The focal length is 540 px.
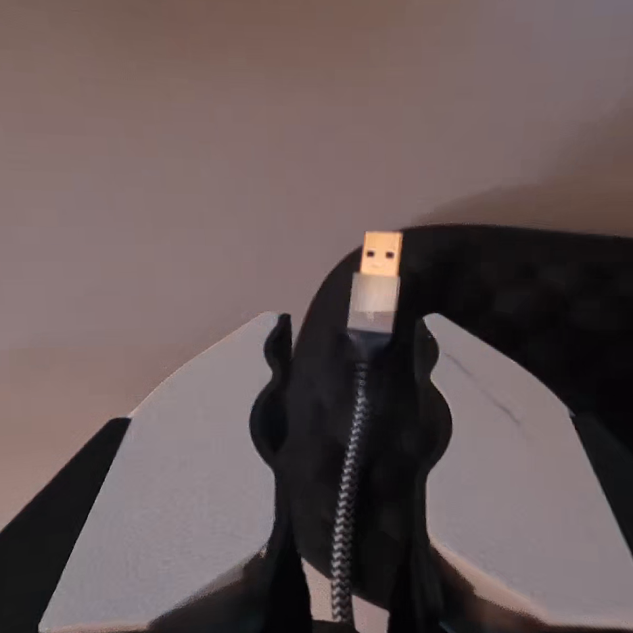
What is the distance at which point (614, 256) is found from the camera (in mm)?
157

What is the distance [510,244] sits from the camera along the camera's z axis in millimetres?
170

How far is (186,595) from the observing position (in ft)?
0.209

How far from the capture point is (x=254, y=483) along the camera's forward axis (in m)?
0.080

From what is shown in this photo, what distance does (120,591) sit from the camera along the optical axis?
0.065 meters

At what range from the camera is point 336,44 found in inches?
9.84

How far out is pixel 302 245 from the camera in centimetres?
22.1
